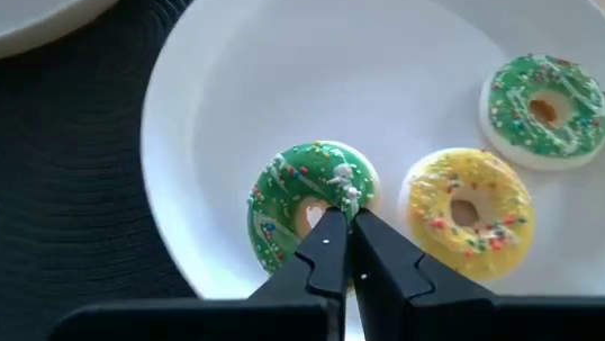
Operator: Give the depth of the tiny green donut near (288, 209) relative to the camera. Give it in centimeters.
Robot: Approximately 11.7 cm.
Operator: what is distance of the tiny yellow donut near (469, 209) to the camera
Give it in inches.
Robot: Approximately 5.1 in.
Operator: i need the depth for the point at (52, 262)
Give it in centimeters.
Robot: Approximately 15.3 cm.
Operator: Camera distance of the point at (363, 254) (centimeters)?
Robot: Approximately 8.3 cm.
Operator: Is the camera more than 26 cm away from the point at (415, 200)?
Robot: No.
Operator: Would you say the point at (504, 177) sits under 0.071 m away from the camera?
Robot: No.
